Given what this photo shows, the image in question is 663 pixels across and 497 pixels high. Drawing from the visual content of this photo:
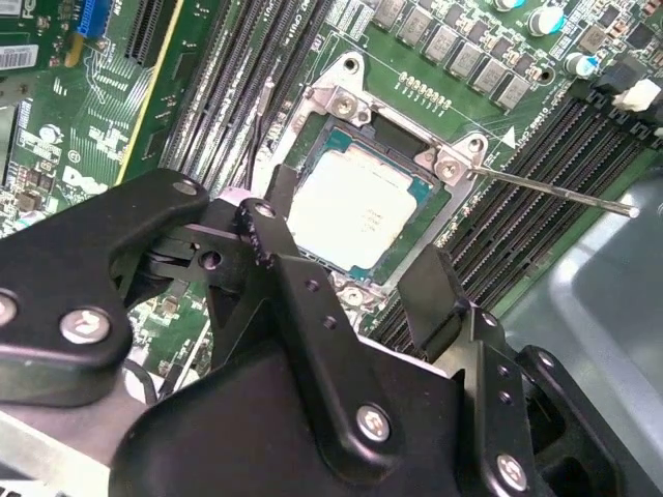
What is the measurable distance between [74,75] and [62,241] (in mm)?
118

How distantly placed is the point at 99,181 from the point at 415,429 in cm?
16.5

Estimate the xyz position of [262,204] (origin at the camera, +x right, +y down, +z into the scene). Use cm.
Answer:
(-1.9, -1.2, 11.8)

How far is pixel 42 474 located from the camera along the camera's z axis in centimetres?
5.6

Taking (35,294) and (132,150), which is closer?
(35,294)

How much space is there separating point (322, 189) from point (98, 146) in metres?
0.095

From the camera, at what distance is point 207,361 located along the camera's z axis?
0.706ft

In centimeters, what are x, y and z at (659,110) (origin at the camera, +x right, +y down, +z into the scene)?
(10.8, -4.4, 13.2)

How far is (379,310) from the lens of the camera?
19.5 cm

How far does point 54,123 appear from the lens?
165mm

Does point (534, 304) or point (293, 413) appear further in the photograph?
point (534, 304)

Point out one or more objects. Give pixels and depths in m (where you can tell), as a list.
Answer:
- cpu (352,202): 0.165 m
- thin metal lever (549,188)

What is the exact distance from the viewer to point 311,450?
62 millimetres

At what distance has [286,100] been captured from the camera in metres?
0.155

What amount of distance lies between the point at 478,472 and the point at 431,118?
0.407 ft

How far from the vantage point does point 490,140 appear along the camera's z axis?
0.158 meters

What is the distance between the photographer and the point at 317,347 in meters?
0.071

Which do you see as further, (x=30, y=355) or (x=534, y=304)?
(x=534, y=304)
